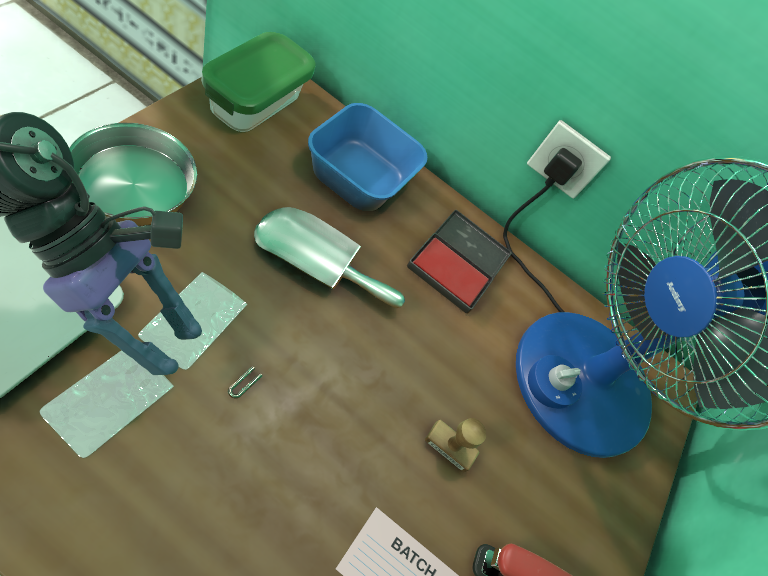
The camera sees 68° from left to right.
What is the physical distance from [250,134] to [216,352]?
35.0 cm

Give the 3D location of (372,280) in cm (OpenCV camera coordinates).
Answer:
(-1.5, -1.0, 73.8)

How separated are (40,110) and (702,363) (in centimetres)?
123.9

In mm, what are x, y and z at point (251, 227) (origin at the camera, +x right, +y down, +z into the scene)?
(-176, -80, 759)

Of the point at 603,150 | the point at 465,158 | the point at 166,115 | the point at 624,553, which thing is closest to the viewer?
the point at 624,553

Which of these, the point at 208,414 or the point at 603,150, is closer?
the point at 208,414

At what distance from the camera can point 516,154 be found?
825 mm

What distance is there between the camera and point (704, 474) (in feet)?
2.43

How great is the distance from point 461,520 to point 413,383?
0.17 metres

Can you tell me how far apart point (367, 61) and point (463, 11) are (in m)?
0.18

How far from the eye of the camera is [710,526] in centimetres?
66.5

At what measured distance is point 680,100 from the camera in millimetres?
659

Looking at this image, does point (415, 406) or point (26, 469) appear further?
point (415, 406)

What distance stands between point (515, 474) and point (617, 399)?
0.600 ft

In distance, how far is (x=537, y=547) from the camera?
664mm

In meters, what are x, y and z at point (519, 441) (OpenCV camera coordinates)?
(0.172, 0.195, 0.726)

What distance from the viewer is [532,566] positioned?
23.23 inches

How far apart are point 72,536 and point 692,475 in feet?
2.42

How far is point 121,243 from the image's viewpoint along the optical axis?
1.641 ft

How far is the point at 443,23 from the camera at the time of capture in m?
0.76

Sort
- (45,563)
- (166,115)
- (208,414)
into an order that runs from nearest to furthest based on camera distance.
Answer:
(45,563)
(208,414)
(166,115)

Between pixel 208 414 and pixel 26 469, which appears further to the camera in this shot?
pixel 208 414

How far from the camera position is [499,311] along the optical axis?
0.82m
